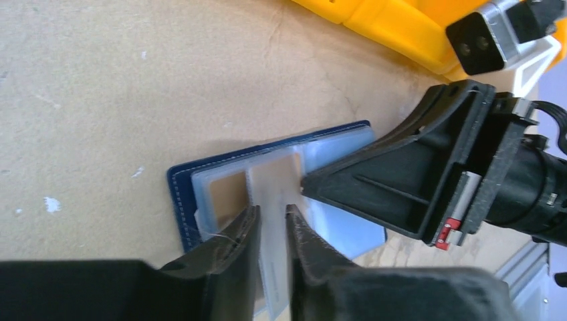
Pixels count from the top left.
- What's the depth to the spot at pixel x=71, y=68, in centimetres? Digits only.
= 12.6
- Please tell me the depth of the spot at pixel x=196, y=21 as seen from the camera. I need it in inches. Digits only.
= 6.1
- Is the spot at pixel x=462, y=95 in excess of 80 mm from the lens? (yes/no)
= Yes.
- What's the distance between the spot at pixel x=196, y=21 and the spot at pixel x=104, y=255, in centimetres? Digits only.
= 12.9
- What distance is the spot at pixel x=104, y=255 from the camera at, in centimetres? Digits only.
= 13.8
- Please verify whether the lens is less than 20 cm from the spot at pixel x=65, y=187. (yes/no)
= Yes.
